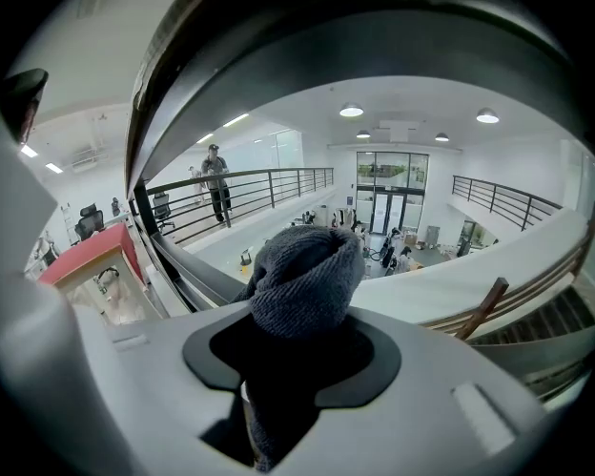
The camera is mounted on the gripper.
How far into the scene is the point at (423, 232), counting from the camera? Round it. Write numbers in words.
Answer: five hundred fifty-eight centimetres
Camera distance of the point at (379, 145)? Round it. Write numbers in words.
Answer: four hundred eighty-four centimetres
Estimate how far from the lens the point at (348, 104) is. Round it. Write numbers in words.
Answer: two hundred six centimetres
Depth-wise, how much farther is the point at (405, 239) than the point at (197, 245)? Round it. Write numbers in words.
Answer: four hundred thirty-three centimetres
